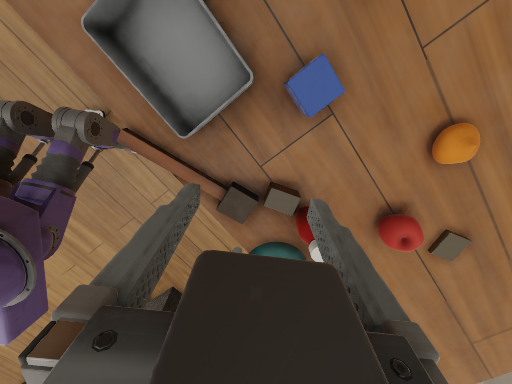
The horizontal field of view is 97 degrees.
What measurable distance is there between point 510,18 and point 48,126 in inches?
44.12

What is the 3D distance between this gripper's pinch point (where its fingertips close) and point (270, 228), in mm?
242

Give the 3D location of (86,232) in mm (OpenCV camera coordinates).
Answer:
(-986, 235, 1319)

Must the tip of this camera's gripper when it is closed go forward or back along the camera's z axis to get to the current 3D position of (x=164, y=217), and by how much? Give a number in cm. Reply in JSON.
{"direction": "back", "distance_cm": 5.3}

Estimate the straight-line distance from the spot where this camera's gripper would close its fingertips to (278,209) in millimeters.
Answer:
191

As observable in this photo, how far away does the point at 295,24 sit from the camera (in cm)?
28.2

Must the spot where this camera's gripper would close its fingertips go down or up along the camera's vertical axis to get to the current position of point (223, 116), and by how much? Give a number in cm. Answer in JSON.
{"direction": "up", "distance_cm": 11.6}

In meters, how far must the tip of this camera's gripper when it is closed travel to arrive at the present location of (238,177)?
0.20

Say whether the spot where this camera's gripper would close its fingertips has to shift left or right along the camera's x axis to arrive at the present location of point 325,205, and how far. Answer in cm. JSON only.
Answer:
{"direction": "right", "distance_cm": 4.9}

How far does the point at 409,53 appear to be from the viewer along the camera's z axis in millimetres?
293

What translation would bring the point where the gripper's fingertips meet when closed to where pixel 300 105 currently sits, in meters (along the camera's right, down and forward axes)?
(0.056, -0.114, 0.113)

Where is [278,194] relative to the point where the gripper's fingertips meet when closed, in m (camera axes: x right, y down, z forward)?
(0.035, -0.003, 0.176)

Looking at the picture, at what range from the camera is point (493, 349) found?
52.7cm

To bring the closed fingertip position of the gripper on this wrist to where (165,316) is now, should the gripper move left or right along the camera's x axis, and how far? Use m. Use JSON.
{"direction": "left", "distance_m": 0.022}

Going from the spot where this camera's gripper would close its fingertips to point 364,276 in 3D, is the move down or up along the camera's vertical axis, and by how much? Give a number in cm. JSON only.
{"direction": "down", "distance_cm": 2.8}

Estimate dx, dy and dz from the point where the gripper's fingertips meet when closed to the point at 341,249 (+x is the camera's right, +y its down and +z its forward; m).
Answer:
(0.043, 0.021, -0.057)

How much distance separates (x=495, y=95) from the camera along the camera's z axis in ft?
1.02

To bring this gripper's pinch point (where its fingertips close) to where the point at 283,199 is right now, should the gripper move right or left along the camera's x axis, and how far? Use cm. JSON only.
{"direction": "right", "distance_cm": 4.3}

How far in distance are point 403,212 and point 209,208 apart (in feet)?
1.08

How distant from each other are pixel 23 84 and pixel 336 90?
4.580 ft
